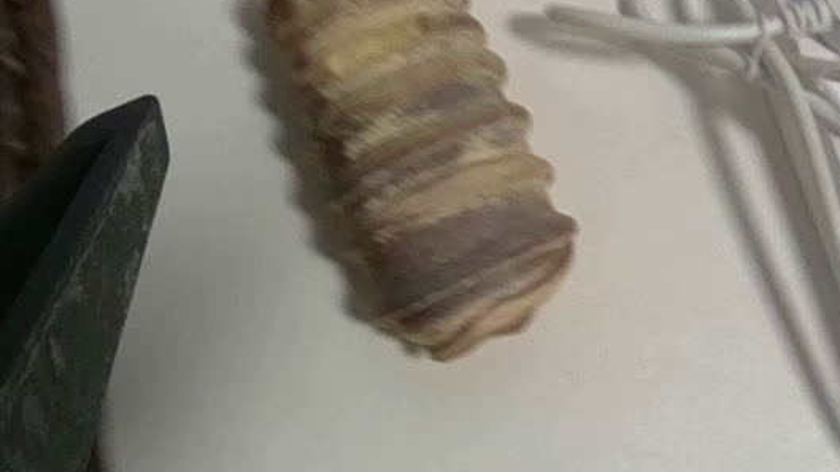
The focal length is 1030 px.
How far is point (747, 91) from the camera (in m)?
0.37
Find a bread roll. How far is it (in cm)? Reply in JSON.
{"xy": [410, 127], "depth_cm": 31.3}
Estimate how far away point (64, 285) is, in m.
0.09
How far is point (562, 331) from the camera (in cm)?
34.1
